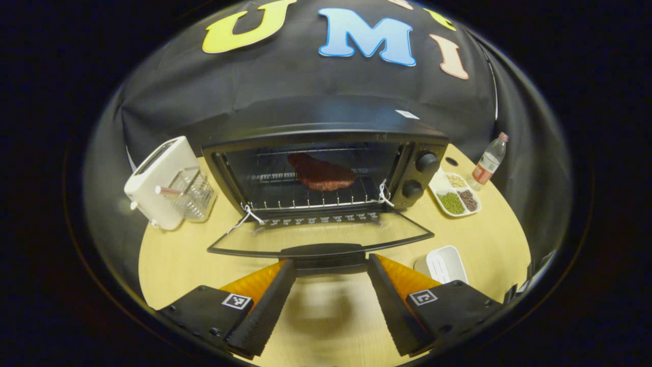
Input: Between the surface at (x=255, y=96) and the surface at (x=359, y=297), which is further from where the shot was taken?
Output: surface at (x=255, y=96)
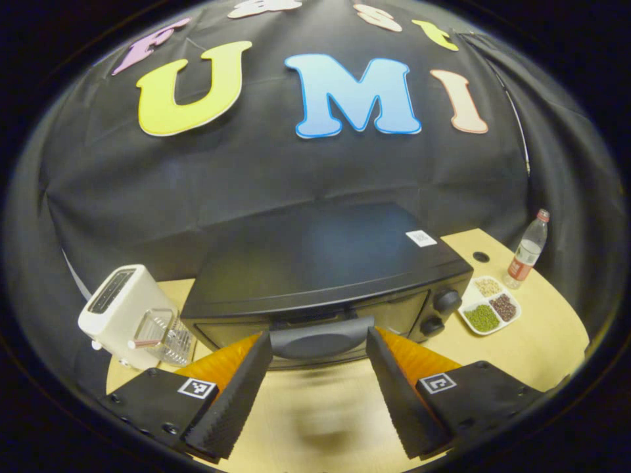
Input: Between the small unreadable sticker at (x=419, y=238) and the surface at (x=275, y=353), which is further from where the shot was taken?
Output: small unreadable sticker at (x=419, y=238)
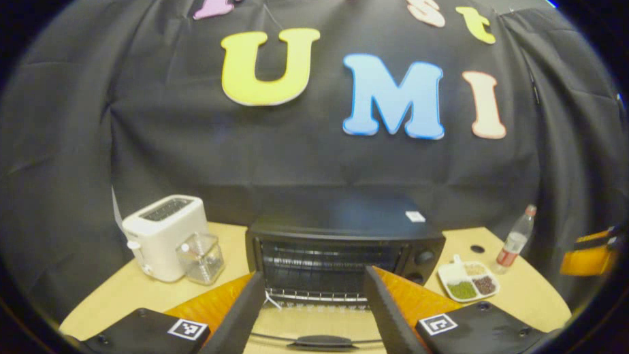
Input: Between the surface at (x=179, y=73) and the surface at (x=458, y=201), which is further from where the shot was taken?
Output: surface at (x=458, y=201)
